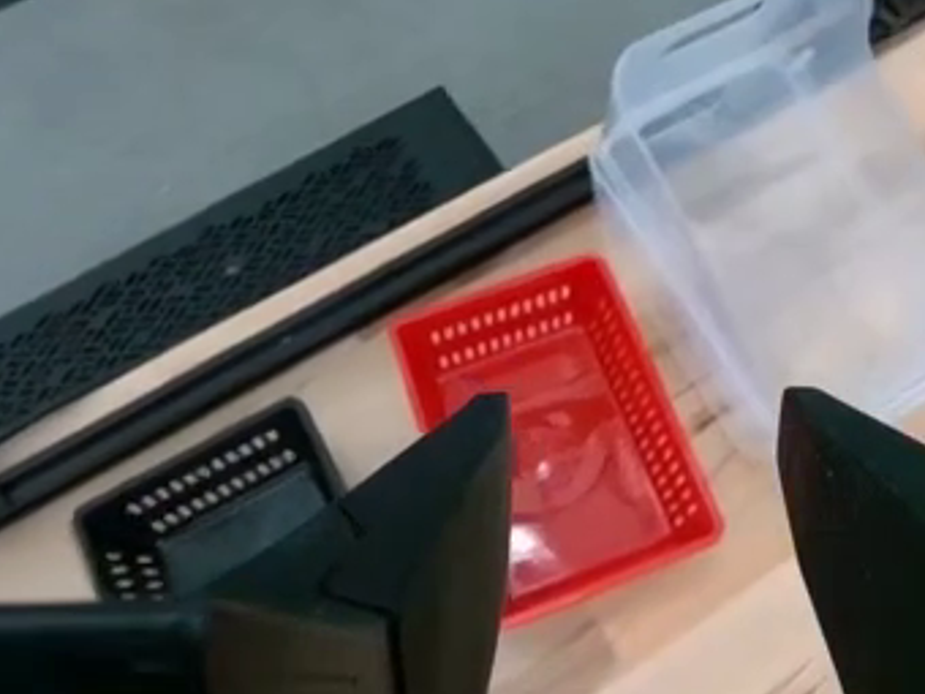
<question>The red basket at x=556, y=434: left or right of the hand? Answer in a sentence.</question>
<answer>From the hand's current position, the red basket at x=556, y=434 is to the left.</answer>
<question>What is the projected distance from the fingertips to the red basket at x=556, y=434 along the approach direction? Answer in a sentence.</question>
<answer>The fingertips would draw level with the red basket at x=556, y=434 after a forward move of 31.4 centimetres.</answer>
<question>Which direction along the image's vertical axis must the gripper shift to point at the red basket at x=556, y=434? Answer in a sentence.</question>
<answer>In this camera frame, the fingers aim at the red basket at x=556, y=434 once they move down.</answer>
